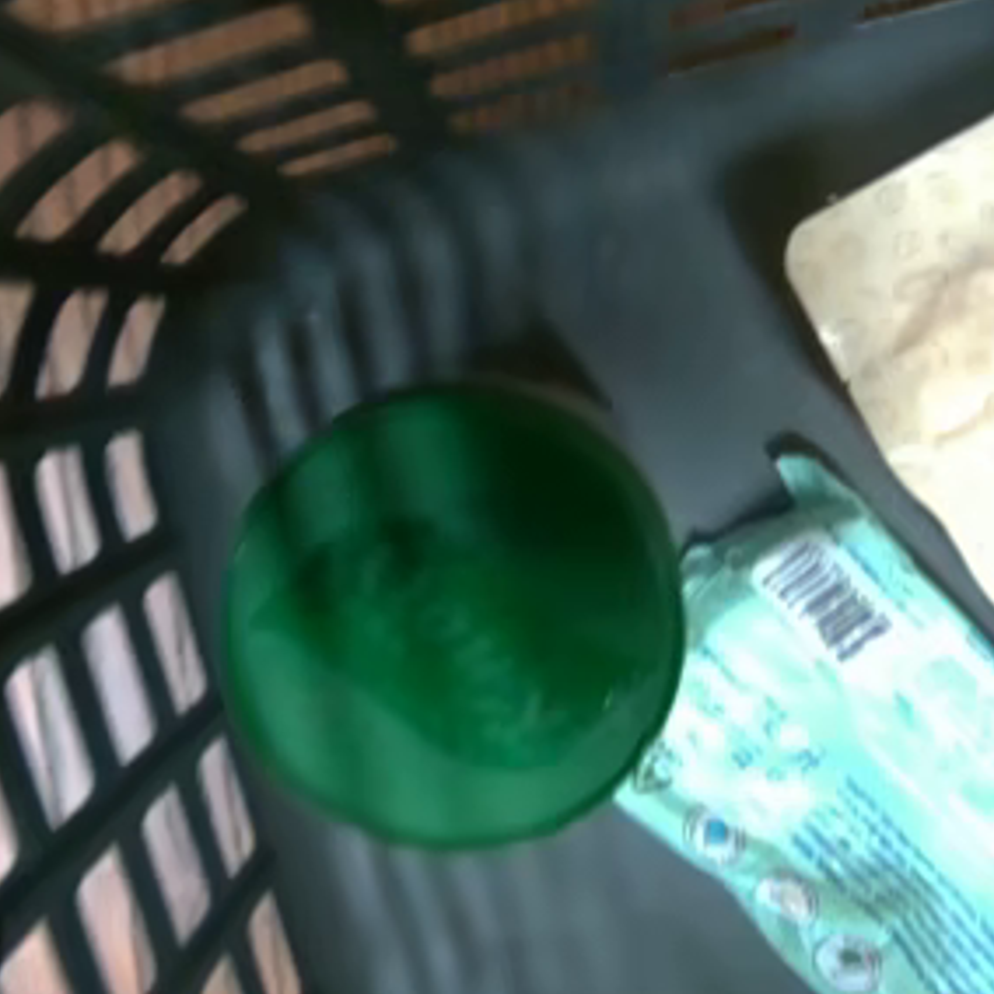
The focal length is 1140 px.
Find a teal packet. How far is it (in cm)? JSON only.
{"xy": [869, 782], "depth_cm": 23.0}
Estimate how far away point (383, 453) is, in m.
0.158
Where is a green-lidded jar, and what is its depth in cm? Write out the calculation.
Location: (456, 624)
Opposite edges: (455, 386), (455, 845)
Size in pixels = 845 - 386 = 459 px
Real size ≈ 6.6 cm
Depth = focal length * real size / size in pixels = 1140 * 6.6 / 459 = 16.4 cm
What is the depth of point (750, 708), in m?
0.230
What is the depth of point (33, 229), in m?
0.166
